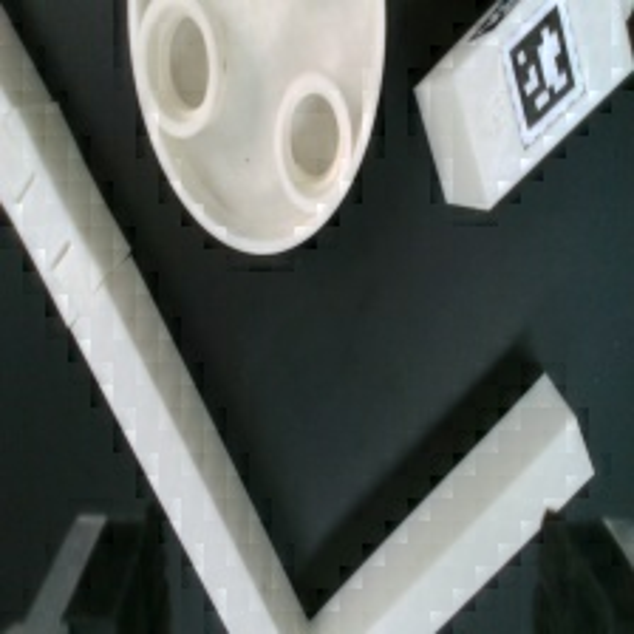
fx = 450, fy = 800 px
Query: The rail at (128,326) is how far from the camera? No need to be exact.
Result: ~199 millimetres
Query: How distant is the seat at (256,114) from the rail at (128,326)? No need to be exact.
Result: ~78 millimetres
Query: Please give distance of the single tagged leg at (525,100) from pixel (174,411). No need to be exact.
Result: ~169 millimetres
Query: In this photo, does the single tagged leg at (525,100) lie less than 79 millimetres from the point the shot was taken from?
Result: nope
Query: Check which of pixel (290,542) and the seat at (256,114) is farther from the camera.
Result: pixel (290,542)
Query: Estimate the distance between the camera and pixel (80,193). No need to be exact.
Result: ~201 millimetres
